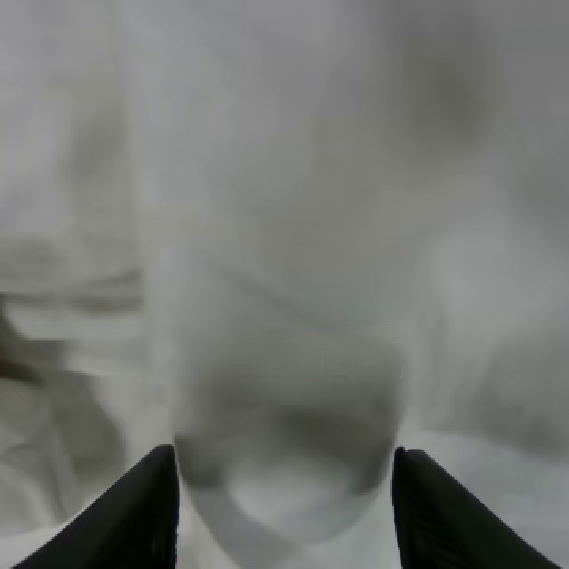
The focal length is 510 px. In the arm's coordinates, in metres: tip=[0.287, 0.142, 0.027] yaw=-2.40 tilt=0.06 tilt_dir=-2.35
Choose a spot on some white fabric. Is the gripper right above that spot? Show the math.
White fabric: at (299, 234)
Going straight down, the gripper lands at: (287, 353)
Gap right in the picture: about 0.003 m
Gap up in the picture: about 0.033 m
Picture right, in the arm's axes = (cos(yaw), sin(yaw)) = (cos(-2.40), sin(-2.40)) = (-0.737, -0.675)
Picture up, in the arm's axes = (-sin(yaw), cos(yaw)) = (0.675, -0.737)
Move = gap right * picture right + gap up * picture up = 0.003 * (-0.737, -0.675) + 0.033 * (0.675, -0.737) = (0.020, -0.026) m
New position = tip + move = (0.287, 0.142) + (0.020, -0.026) = (0.307, 0.116) m
Distance to move = sqrt(0.020^2 + (-0.026)^2) = 0.033 m
Lined up (within 0.02 m)? 0.033 >= 0.02, so no
